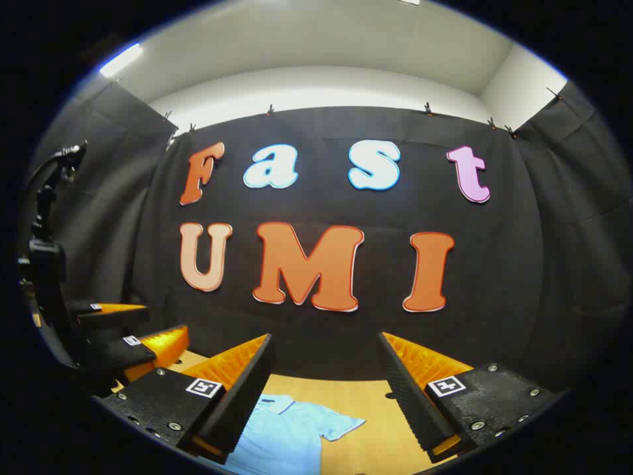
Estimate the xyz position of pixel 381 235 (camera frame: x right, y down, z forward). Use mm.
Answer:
(218, -7, 685)

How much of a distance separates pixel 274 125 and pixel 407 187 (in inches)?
26.20

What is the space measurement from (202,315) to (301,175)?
0.749 metres

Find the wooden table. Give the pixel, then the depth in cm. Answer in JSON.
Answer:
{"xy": [363, 395], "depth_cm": 54.8}

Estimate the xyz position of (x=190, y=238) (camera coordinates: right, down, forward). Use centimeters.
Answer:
(-51.2, 0.1, 74.8)

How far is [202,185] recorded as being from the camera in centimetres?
79.1

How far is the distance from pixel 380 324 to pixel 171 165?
1.220 meters

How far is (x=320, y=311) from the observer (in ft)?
2.185

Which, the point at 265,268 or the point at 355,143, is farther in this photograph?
the point at 355,143

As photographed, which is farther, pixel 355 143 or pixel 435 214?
pixel 355 143

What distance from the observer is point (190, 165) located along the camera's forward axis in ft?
2.694

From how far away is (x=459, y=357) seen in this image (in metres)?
0.568

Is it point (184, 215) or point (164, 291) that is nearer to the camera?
point (164, 291)

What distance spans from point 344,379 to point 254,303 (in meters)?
0.485

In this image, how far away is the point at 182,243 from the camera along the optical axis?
74.6 centimetres

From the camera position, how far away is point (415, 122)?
77.1 centimetres

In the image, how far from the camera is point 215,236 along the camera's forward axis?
0.747 m

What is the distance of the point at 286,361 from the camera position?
2.159 ft
